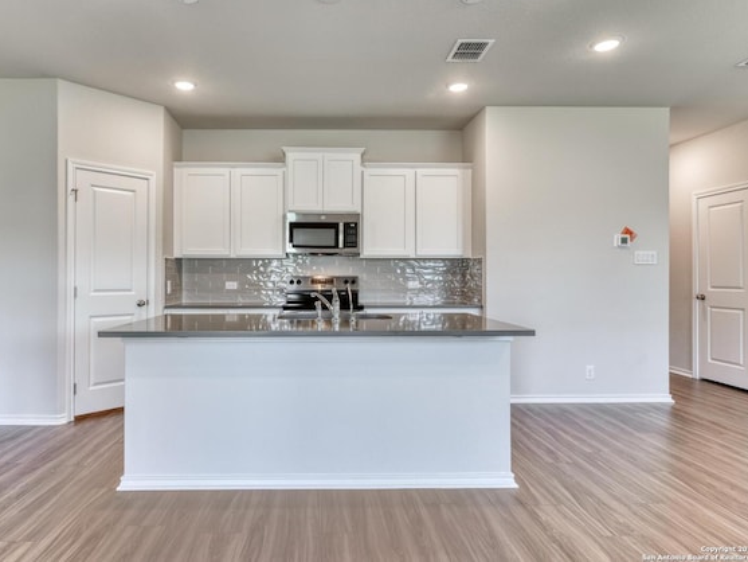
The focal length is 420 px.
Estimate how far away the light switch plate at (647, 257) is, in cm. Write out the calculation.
Edges: (633, 257), (658, 258)
Physical size: about 23.0 cm
Size in the image = sqrt((658 - 633)^2 + (258 - 257)^2) = 25 px
Depth = focal length * physical size / size in the image = 420 * 23.0 / 25 = 386.4 cm
